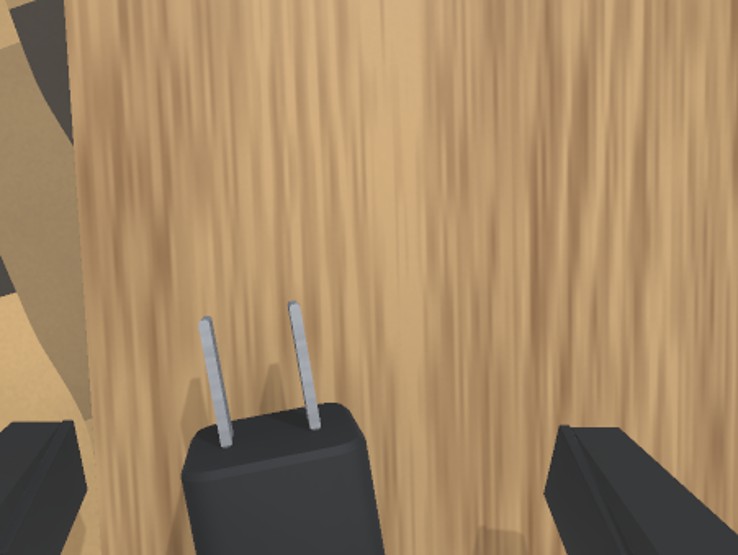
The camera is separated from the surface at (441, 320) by 11.4cm.
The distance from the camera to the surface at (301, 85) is 10.8cm.
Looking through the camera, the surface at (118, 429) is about 10.5cm away.
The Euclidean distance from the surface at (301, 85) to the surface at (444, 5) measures 2.6cm.
